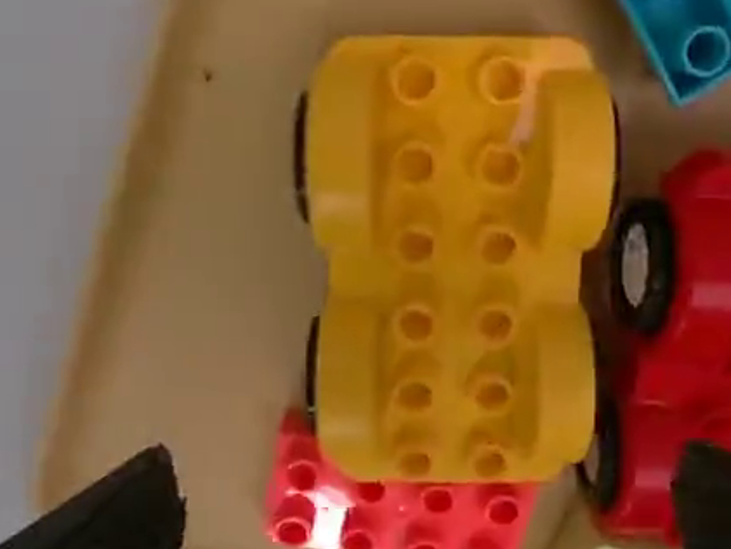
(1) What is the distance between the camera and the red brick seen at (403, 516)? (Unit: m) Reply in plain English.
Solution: Seen from the camera, the red brick seen at (403, 516) lies at a depth of 0.171 m.
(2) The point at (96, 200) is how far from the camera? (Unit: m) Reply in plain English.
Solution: Seen from the camera, the point at (96, 200) lies at a depth of 0.163 m.
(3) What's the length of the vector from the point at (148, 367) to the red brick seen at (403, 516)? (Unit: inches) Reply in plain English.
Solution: The point at (148, 367) and the red brick seen at (403, 516) sit about 2.9 in from each other.
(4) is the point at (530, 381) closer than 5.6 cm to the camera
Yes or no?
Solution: No
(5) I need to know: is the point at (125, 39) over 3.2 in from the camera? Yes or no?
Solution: Yes
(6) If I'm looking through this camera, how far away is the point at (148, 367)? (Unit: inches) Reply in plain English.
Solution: The distance between the lens and the point at (148, 367) is 6.9 in.
